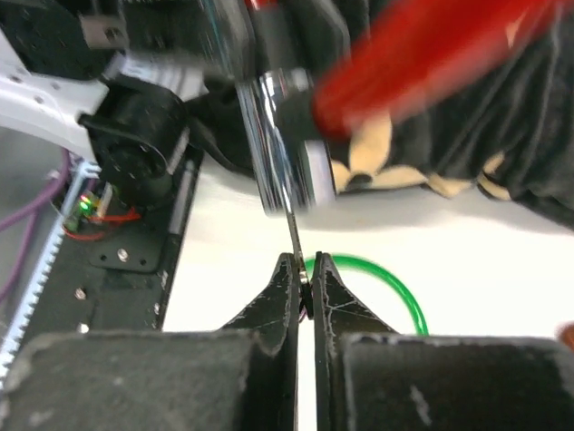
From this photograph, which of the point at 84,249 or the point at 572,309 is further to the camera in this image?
the point at 572,309

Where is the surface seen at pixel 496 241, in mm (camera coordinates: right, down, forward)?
(273, 34, 491)

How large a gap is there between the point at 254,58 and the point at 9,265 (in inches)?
16.24

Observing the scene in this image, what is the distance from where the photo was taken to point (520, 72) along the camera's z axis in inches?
14.55

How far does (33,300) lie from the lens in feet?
1.290

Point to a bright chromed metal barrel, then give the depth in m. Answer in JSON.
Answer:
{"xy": [278, 151], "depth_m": 0.113}

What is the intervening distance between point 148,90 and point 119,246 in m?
0.166

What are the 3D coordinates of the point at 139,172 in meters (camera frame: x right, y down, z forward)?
(-0.132, -0.038, 0.360)

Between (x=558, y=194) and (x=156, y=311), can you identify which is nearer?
(x=156, y=311)

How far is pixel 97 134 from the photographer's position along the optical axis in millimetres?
337

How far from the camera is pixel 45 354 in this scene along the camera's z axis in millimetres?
35

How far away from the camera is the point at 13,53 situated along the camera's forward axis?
0.900ft

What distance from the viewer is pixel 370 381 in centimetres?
3.2

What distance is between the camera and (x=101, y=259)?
0.415 m

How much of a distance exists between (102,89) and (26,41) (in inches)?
3.47

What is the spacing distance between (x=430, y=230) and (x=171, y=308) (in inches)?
12.57

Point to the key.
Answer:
(292,231)

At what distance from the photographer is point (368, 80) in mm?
63

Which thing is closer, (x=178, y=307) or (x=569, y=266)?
(x=178, y=307)
